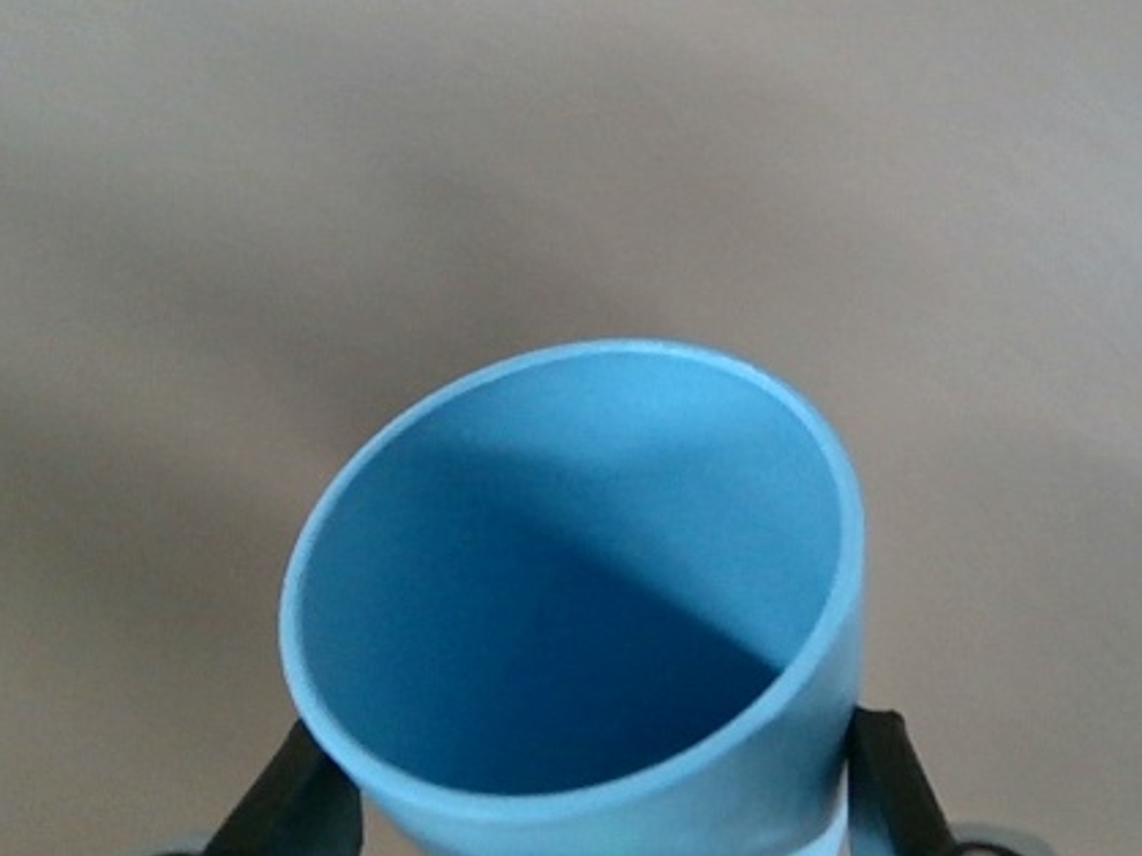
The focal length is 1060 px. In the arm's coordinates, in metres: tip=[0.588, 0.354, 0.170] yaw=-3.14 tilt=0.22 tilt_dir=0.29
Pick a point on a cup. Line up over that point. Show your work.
Cup: at (587, 644)
Going straight down, the gripper lands at: (602, 748)
Error right in the image ~ -0.009 m
Error up in the image ~ 0.006 m
Image right, in the arm's axes = (cos(yaw), sin(yaw)) = (cos(-3.14), sin(-3.14)) = (-1.000, -0.002)
Image up, in the arm's axes = (-sin(yaw), cos(yaw)) = (0.002, -1.000)
Move = error right * image right + error up * image up = -0.009 * (-1.000, -0.002) + 0.006 * (0.002, -1.000) = (0.009, -0.006) m
Target = tip + move = (0.588, 0.354) + (0.009, -0.006) = (0.597, 0.348) m
Length of the move = sqrt(0.009**2 + (-0.006)**2) = 0.011 m
Already lined up (within 0.02 m)? 0.011 < 0.02, so yes
